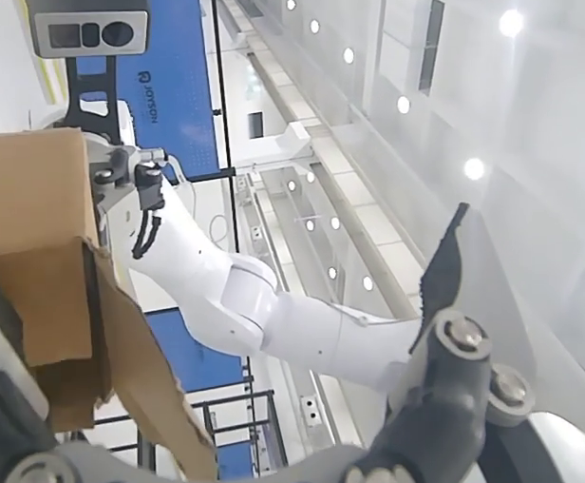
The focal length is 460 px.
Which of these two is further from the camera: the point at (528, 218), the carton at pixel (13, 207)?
the point at (528, 218)
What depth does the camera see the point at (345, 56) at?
681 centimetres
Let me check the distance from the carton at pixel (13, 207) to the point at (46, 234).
2 centimetres
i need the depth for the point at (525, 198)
488 centimetres
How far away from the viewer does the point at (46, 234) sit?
12 centimetres
